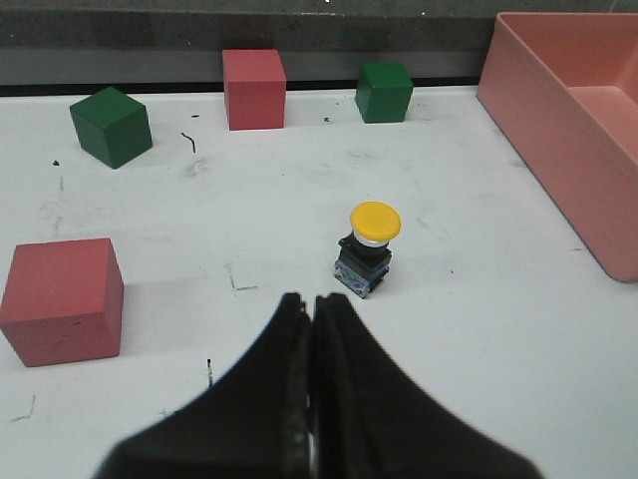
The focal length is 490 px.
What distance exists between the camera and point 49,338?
308mm

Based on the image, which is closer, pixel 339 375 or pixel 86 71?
pixel 339 375

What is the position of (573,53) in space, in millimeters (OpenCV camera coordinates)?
(316, -204, 614)

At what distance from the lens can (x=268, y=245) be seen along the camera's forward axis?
16.73 inches

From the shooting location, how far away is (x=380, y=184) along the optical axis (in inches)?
19.49

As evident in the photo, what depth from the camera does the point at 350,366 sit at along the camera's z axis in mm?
82

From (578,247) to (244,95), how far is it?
1.163 ft

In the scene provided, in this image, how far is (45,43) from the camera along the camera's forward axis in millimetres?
488

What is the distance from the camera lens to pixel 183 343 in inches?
13.96

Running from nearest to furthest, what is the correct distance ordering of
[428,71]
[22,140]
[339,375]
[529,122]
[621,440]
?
[339,375]
[621,440]
[22,140]
[529,122]
[428,71]

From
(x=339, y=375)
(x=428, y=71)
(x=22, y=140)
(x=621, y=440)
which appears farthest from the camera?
(x=428, y=71)

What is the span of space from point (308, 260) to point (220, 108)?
22.8 centimetres

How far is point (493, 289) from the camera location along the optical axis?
1.379 ft

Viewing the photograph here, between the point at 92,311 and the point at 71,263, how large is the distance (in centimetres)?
4.1

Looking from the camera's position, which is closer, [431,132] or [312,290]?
[312,290]

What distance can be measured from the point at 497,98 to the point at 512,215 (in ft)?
0.54

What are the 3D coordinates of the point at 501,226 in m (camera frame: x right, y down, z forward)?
(0.175, 0.008, 0.472)

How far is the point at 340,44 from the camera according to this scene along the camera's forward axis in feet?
1.81

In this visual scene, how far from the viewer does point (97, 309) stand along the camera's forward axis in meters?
0.30

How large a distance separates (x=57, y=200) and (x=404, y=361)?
12.77 inches

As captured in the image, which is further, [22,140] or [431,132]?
[431,132]

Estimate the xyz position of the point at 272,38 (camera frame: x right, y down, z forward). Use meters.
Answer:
(-0.051, -0.193, 0.531)

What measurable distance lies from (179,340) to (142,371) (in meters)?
0.03
